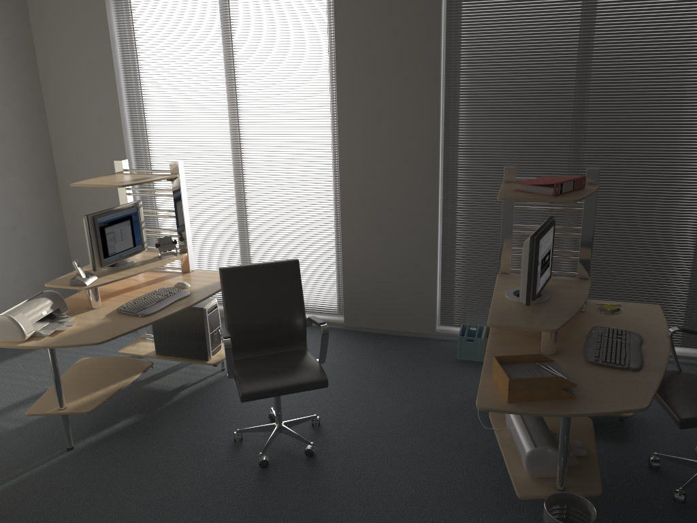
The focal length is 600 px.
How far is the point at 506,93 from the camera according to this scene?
4389mm

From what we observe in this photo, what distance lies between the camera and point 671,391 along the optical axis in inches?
121

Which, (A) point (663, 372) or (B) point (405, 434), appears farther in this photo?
(B) point (405, 434)

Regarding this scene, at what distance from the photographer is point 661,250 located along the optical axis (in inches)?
173

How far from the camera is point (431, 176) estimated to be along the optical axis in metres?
4.66

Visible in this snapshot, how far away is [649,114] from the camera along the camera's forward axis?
164 inches

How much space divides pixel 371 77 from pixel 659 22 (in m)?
1.97

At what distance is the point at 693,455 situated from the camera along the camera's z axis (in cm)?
344

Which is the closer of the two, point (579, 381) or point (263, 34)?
point (579, 381)

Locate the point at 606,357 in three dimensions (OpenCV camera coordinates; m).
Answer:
(1.30, 0.48, 3.04)

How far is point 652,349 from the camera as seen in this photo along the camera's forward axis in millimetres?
3116

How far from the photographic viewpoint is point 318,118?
498 centimetres

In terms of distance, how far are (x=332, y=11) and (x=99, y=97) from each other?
2.25 metres

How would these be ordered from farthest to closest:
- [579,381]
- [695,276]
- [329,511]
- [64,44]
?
[64,44] > [695,276] > [329,511] > [579,381]

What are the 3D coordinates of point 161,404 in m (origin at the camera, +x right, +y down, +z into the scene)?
(-1.28, 0.98, 4.13)

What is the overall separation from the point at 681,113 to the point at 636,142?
326mm

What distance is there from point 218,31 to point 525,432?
3940 millimetres

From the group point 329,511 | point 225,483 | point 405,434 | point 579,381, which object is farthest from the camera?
point 405,434

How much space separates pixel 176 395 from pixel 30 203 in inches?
98.2

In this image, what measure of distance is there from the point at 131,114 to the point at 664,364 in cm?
466

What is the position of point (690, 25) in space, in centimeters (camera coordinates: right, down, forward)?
(224, -154, 394)

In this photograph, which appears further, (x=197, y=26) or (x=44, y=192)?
(x=44, y=192)

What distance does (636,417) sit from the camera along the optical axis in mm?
3829
